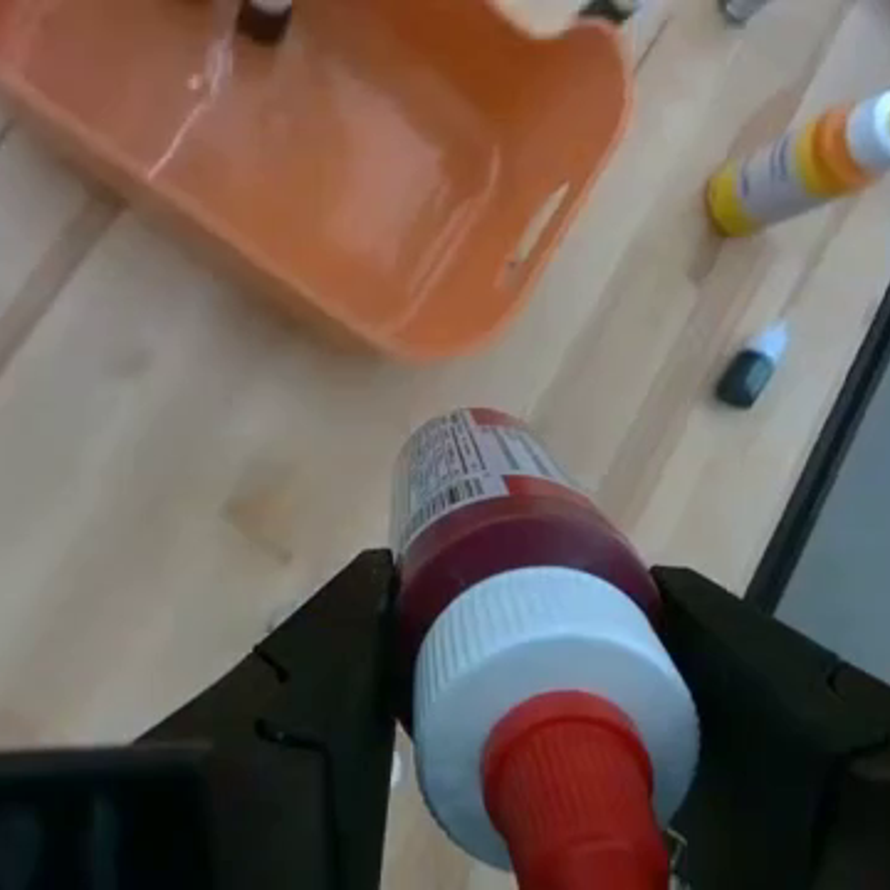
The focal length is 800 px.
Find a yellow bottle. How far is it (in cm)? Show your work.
Location: (864, 137)
Edges: (821, 115), (858, 188)
Size in the image = sqrt((858 - 821)^2 + (188 - 115)^2) = 82 px
True size: about 3.3 cm
Depth = focal length * true size / size in the image = 800 * 3.3 / 82 = 32.2 cm
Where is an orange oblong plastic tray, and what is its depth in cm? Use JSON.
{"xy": [377, 152], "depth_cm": 32.2}
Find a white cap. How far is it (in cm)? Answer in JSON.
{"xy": [545, 631], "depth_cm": 7.2}
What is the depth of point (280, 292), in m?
0.270
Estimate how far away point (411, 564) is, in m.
0.093
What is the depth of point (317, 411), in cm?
31.4
